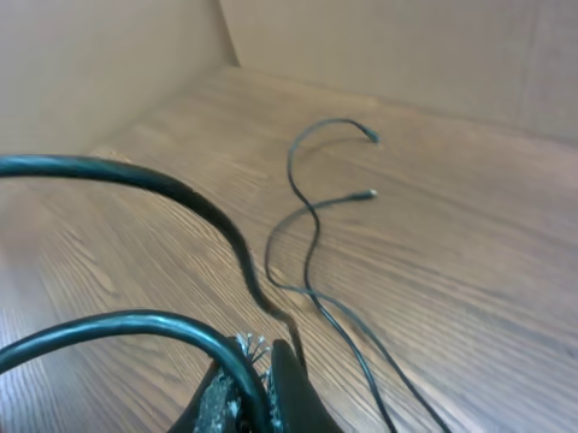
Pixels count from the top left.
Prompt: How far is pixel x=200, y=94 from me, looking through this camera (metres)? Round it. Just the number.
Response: 0.93

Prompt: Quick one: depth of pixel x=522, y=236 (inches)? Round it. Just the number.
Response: 17

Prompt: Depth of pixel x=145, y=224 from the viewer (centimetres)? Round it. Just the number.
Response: 62

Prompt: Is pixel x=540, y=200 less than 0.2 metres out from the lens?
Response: no

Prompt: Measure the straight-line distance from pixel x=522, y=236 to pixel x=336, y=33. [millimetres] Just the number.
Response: 459

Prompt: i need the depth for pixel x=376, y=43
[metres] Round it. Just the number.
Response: 0.64

